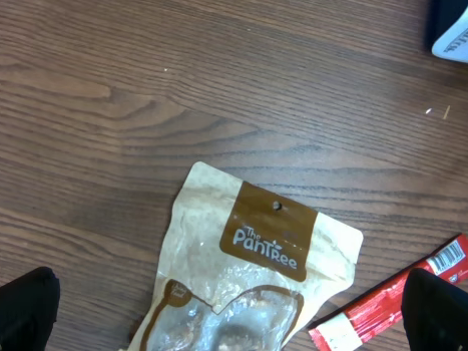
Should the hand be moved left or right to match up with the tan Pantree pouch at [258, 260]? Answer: Right.
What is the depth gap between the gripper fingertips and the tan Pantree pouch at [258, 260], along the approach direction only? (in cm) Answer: Roughly 12 cm.
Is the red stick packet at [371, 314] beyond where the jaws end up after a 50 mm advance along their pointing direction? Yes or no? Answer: Yes.
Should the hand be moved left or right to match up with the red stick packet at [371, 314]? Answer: Right.
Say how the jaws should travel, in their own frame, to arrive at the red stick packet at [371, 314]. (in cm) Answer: Right: 12 cm, then down: 15 cm, then forward: 12 cm.
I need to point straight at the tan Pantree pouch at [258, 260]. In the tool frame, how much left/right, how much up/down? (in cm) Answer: Right: 2 cm, then down: 10 cm.
